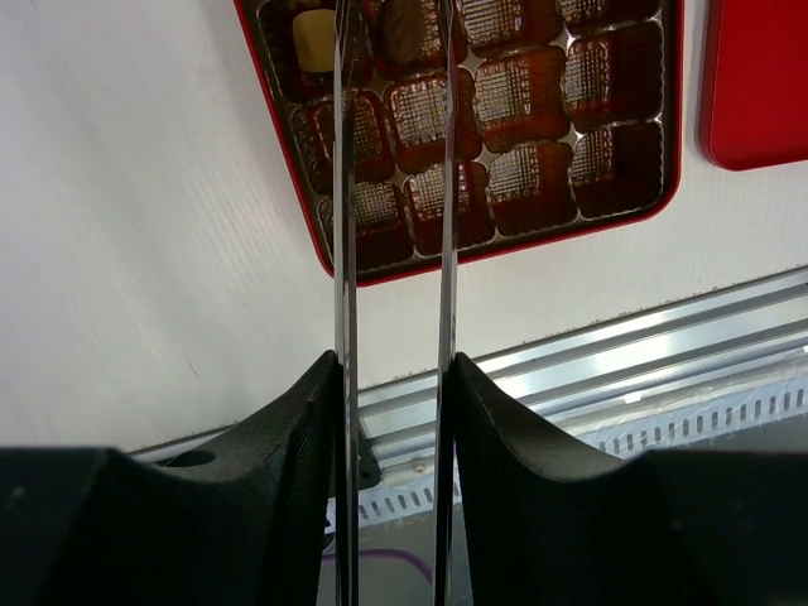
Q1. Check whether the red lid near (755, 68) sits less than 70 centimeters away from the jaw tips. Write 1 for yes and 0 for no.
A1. 1

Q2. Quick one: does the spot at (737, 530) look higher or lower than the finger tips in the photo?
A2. lower

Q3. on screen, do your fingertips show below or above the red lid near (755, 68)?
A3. below

